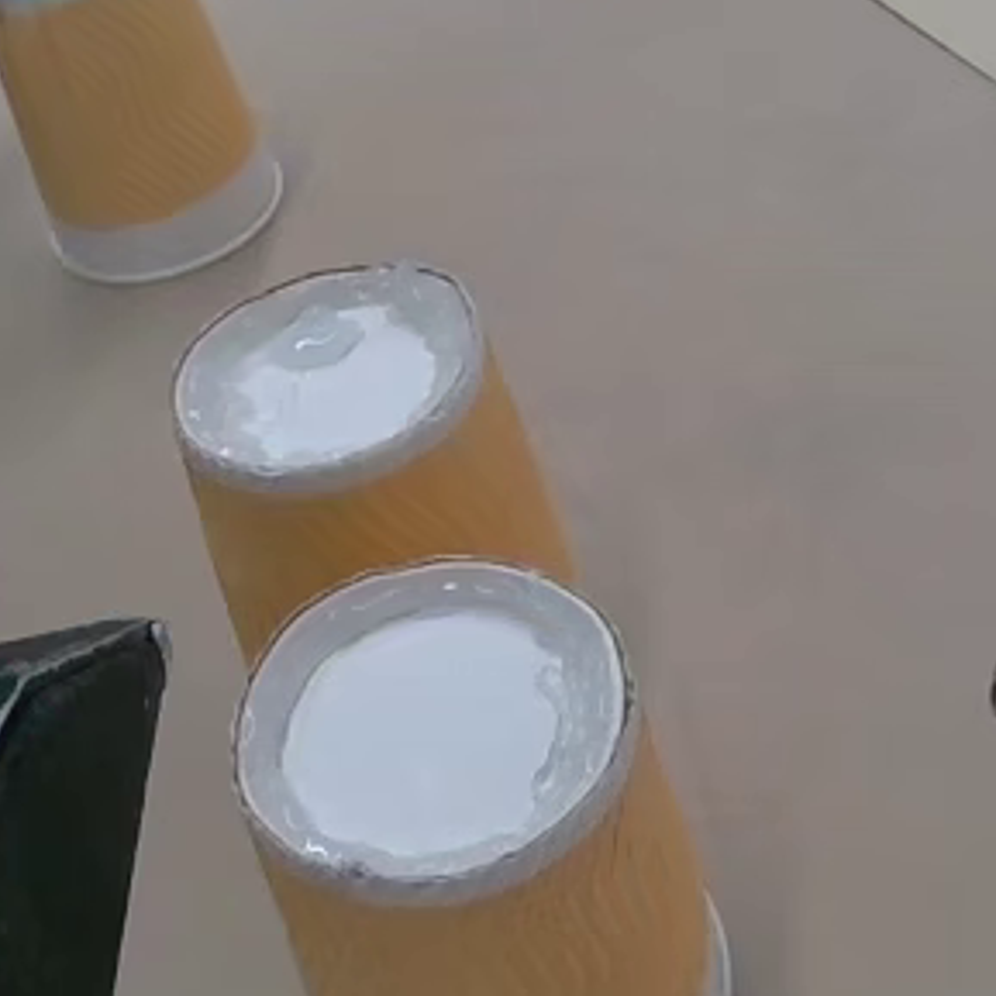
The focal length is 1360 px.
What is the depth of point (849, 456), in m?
0.303
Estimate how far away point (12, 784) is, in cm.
7.1
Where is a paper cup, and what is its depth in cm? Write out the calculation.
Pixel: (153, 170)
Endpoints: (20, 131), (214, 41)
Apparent span = √((214 − 20)² + (131 − 41)²) = 214 px
True span ≈ 5.7 cm
Distance from the camera = focal length × true span ÷ apparent span = 1360 × 5.7 ÷ 214 = 36.2 cm
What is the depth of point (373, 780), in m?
0.169
